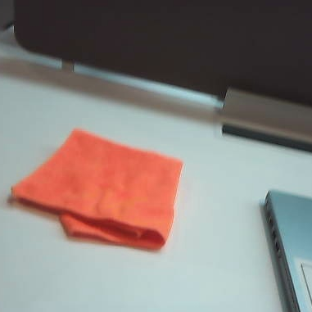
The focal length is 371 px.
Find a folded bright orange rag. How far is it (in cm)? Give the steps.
Location: (101, 189)
Endpoints: (35, 171), (174, 212)
Size in pixels = sqrt((174 - 35)^2 + (212 - 171)^2) = 145 px
Actual size: about 16.3 cm
Distance from the camera = focal length * actual size / size in pixels = 371 * 16.3 / 145 = 41.7 cm
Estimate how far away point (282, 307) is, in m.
0.355
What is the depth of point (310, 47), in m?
0.683
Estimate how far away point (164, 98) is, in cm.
74.7
